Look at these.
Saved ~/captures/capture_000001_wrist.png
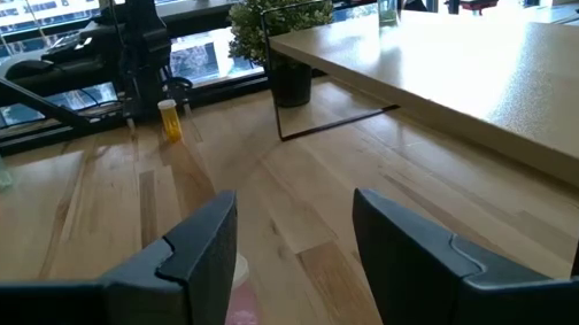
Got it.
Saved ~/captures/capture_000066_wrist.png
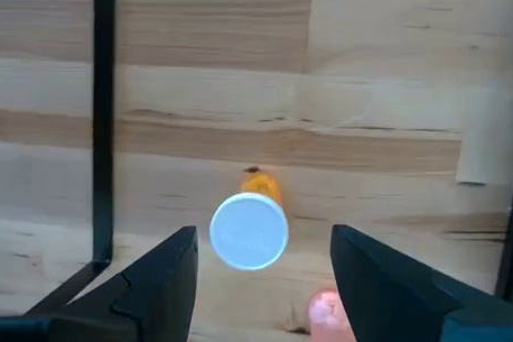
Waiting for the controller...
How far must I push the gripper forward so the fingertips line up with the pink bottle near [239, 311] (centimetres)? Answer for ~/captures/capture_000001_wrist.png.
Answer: 12.3 cm.
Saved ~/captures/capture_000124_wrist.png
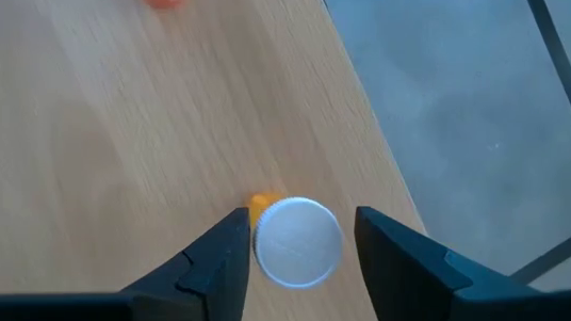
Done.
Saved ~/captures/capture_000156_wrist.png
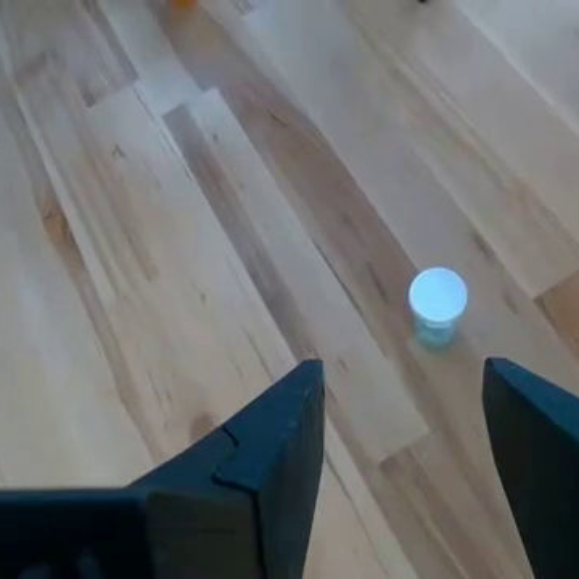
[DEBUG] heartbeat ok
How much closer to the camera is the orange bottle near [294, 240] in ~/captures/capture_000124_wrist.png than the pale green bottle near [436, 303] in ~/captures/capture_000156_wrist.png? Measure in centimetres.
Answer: 14.2 cm.
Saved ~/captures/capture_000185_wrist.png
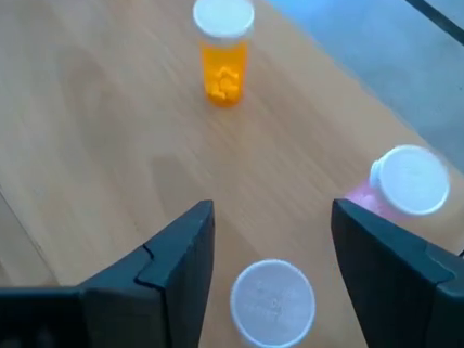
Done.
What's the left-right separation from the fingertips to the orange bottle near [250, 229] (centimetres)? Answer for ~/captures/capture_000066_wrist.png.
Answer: 0.5 cm left.
